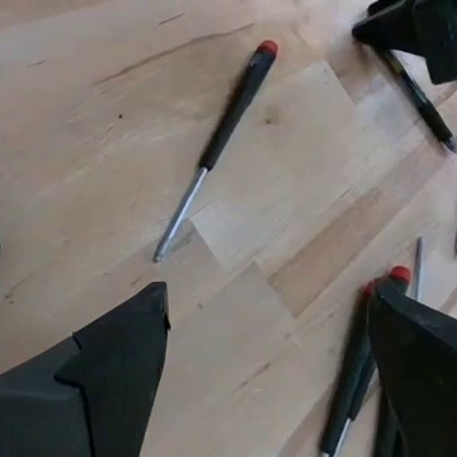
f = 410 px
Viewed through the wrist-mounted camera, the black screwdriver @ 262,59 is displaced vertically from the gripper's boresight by 7 centimeters up.
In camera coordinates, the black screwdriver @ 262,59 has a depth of 28 centimeters.
